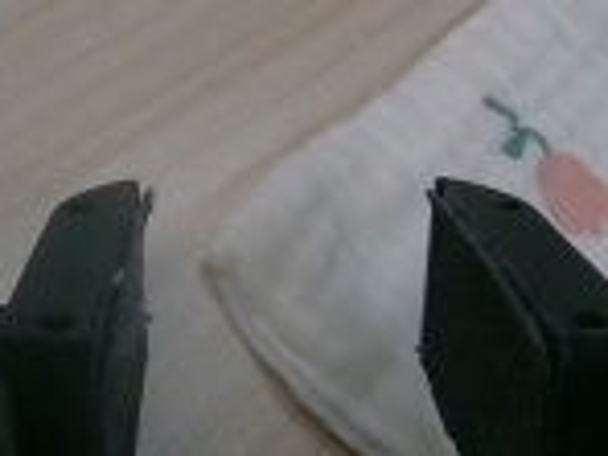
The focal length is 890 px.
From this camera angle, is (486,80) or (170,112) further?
(486,80)

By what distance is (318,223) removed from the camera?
0.438 ft

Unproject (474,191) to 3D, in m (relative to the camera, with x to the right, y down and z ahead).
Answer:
(0.018, -0.004, 0.101)

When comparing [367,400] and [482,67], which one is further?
[482,67]

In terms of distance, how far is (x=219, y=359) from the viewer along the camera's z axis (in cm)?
11.9

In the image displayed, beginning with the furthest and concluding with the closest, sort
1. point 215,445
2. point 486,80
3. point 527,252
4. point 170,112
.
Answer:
point 486,80
point 170,112
point 215,445
point 527,252

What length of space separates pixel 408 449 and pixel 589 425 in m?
0.050

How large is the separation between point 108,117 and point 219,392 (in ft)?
0.145

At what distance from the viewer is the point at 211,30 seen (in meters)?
0.144

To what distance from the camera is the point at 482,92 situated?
0.156 m

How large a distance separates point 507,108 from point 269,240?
52 millimetres

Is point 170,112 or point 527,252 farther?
point 170,112

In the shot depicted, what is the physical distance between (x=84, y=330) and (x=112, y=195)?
0.034 m

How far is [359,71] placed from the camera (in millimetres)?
150

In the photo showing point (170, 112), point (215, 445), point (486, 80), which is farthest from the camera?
point (486, 80)

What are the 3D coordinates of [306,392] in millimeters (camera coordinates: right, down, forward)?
(0, 22, 121)

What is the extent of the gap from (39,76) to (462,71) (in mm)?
72

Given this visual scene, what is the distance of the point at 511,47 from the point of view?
0.536 feet

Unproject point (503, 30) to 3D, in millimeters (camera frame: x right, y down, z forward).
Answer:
(35, -36, 165)

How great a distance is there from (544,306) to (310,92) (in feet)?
0.247

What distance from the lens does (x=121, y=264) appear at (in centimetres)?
8.2

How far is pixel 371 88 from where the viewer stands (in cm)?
14.9

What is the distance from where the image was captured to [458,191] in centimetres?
10.0
